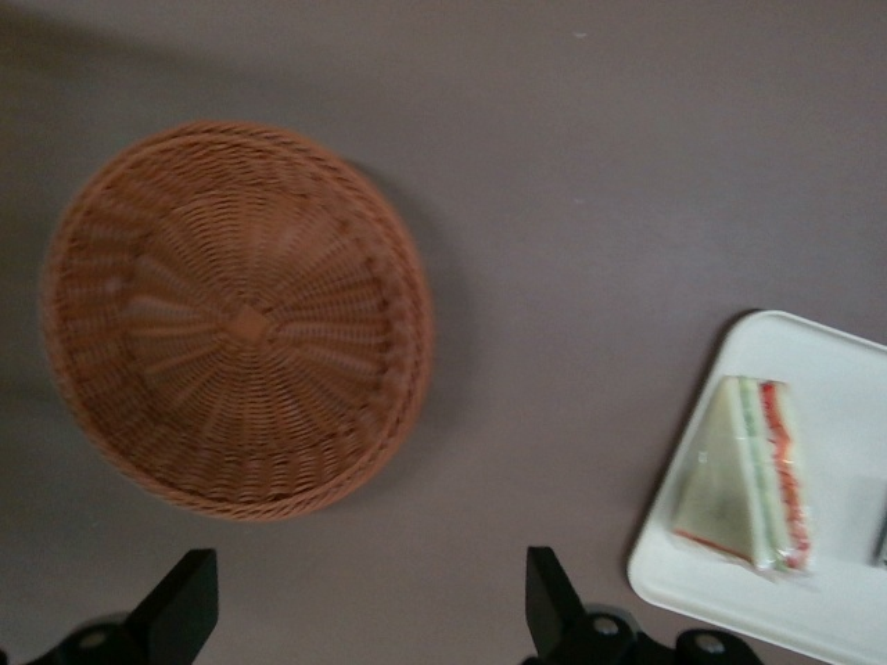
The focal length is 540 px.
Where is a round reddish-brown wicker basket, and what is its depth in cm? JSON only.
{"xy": [239, 301], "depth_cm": 43.1}
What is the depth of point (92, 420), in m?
0.413
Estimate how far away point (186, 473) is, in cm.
43.0
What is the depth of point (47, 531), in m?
0.480
